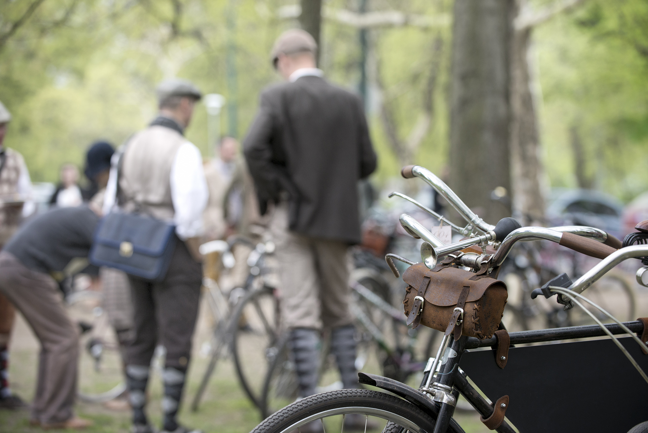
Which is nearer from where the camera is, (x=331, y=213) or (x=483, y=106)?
(x=331, y=213)

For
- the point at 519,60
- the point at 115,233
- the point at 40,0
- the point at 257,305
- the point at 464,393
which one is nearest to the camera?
the point at 464,393

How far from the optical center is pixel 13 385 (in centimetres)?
1037

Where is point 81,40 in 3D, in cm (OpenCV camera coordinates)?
(-315, -229, 1666)

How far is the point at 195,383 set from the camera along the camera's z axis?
35.1ft

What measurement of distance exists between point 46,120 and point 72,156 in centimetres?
1549

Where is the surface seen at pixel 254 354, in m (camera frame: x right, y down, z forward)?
(-0.51, 1.01, 9.39)

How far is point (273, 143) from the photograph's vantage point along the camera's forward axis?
7875 mm

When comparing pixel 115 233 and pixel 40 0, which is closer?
pixel 115 233

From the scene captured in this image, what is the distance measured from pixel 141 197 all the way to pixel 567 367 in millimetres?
4025

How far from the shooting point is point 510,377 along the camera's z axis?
3.86 meters

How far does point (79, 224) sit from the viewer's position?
836cm

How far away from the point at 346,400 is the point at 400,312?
6170 millimetres

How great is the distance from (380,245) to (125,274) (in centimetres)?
350

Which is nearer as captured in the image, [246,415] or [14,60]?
[246,415]

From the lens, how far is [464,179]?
1130 centimetres

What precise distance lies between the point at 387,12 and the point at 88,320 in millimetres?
24403

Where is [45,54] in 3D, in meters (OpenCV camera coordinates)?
(-3.57, -2.07, 16.41)

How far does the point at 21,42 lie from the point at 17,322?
15.5 feet

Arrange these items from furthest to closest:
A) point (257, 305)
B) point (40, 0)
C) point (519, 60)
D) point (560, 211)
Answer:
point (560, 211) > point (519, 60) > point (40, 0) > point (257, 305)

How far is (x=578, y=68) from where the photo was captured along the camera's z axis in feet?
126

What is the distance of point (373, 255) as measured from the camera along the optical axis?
11.7 meters

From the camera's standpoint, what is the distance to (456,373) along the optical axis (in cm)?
366
